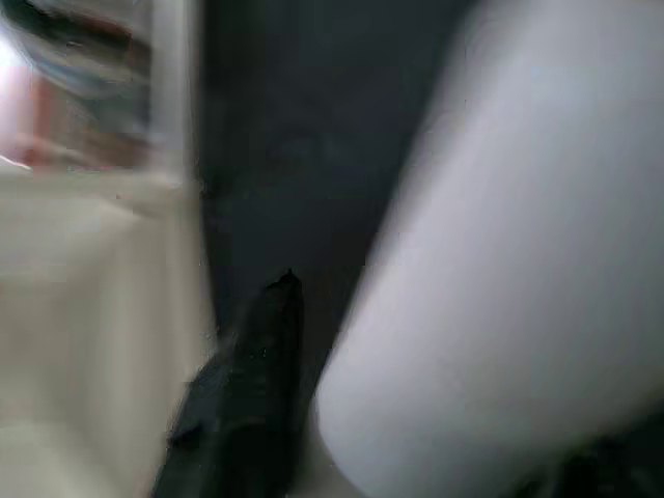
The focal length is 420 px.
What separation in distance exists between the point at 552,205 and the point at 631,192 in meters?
0.020

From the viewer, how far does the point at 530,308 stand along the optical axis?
79mm

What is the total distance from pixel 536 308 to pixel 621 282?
0.015m

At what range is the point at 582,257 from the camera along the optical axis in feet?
0.230

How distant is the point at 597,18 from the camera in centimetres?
9.5

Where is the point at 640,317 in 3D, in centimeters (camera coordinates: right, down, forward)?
(4.8, 1.2, 6.6)

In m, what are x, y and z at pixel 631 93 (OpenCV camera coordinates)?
(0.064, -0.032, 0.091)

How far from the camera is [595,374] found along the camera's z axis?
75mm

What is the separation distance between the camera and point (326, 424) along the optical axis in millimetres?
70

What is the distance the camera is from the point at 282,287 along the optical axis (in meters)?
0.085

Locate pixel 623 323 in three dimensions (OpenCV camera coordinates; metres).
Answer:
(0.047, 0.013, 0.068)

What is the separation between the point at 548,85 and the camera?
0.328 feet

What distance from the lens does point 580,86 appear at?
9.6 centimetres

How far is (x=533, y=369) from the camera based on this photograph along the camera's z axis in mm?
79

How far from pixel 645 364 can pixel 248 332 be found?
6.7cm

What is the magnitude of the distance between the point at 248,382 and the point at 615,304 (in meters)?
0.059

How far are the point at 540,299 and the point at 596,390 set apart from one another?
19 mm
